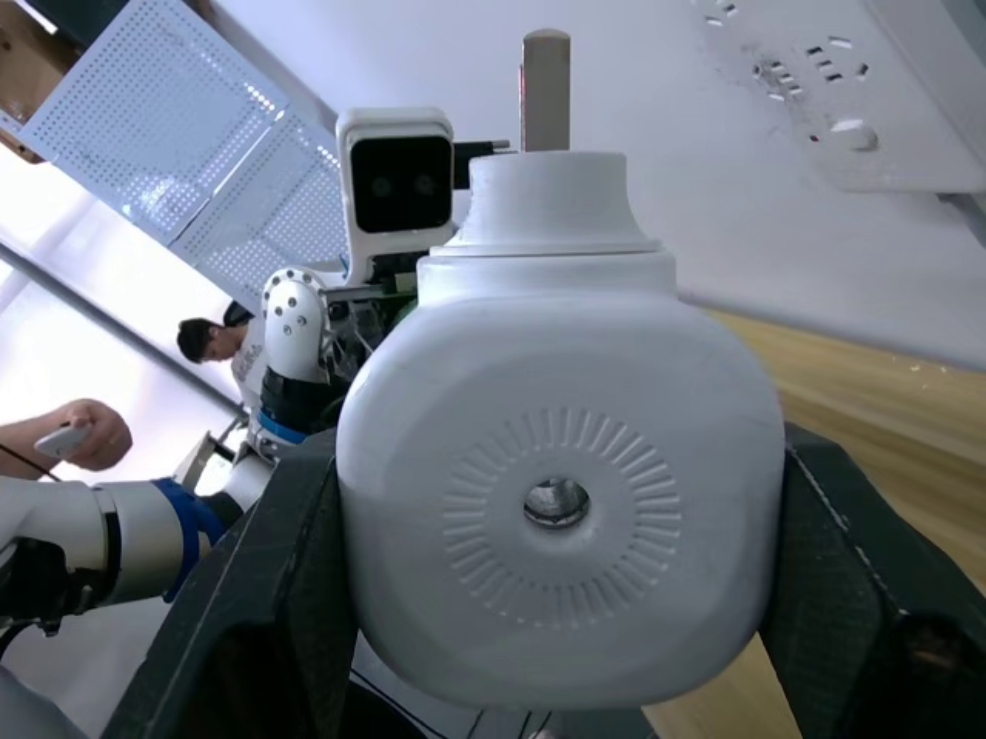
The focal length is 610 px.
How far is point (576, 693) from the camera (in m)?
0.079
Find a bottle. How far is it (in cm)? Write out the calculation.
Location: (560, 458)
Endpoints: (560, 153), (560, 708)
Size in the image = 708 - 153 = 555 px
Actual size ~ 7.2 cm
Distance = focal length * actual size / size in the image = 610 * 7.2 / 555 = 7.9 cm
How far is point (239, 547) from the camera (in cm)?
6.6
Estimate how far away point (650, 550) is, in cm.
7.7
